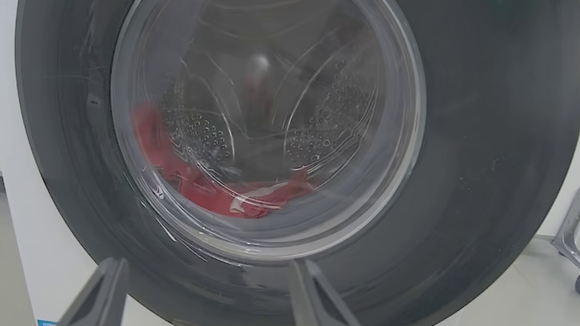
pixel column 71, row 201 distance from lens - 0.398 metres
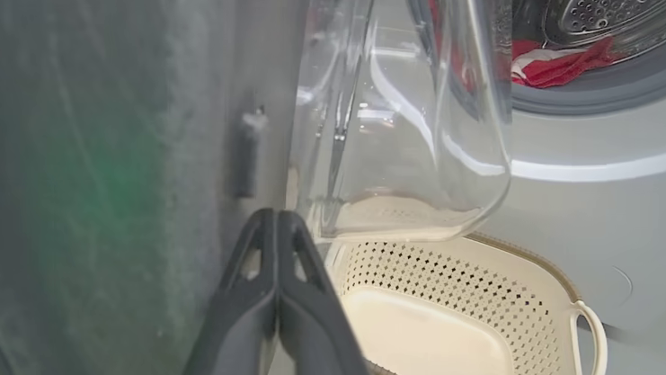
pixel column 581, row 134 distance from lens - 0.490 metres
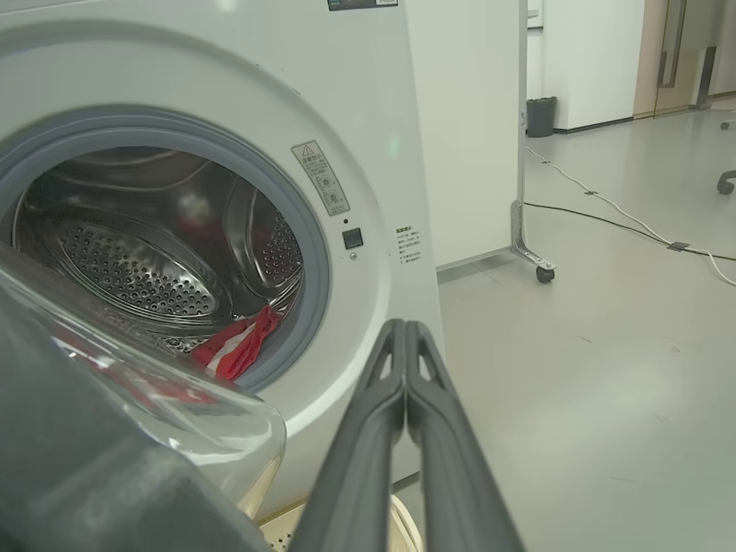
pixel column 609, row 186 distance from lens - 1.724 metres
